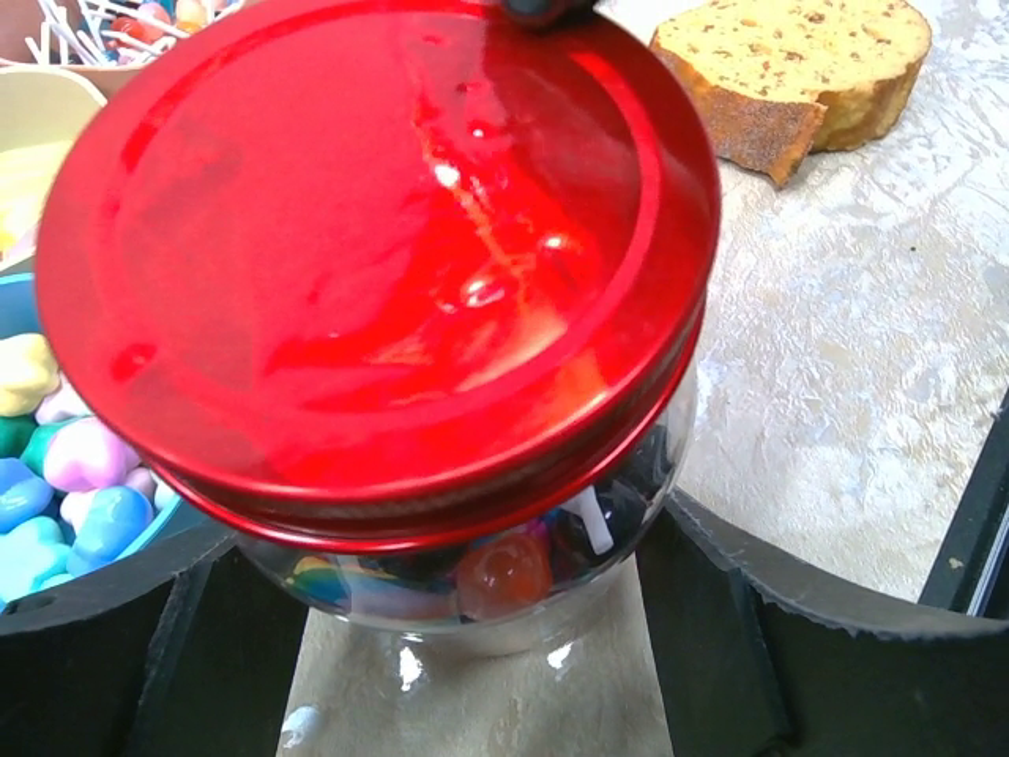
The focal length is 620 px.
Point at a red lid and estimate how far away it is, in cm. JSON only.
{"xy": [376, 253], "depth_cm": 5.6}
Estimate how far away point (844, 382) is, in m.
0.194
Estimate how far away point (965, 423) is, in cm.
18.6
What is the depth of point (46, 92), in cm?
22.1
